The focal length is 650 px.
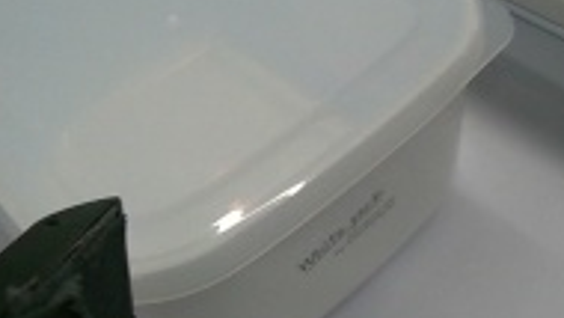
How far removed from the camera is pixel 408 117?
134mm

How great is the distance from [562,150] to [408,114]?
0.08 metres

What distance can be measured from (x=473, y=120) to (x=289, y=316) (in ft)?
0.30

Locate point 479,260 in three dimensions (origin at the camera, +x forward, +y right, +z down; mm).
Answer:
(173, 55, 28)

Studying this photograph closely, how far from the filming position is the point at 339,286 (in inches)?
6.57

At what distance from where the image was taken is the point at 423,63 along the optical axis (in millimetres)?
138

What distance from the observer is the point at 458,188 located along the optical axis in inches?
7.48

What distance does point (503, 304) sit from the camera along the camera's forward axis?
0.16m

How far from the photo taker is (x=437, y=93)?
13.6 cm

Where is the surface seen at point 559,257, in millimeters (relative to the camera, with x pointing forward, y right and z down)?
(169, 76, 27)

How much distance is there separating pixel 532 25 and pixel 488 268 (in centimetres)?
10.1

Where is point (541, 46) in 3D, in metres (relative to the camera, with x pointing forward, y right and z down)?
(0.221, 0.091, -0.039)

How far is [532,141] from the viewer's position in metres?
0.20

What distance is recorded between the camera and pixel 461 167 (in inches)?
7.66

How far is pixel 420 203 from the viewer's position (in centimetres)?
17.5
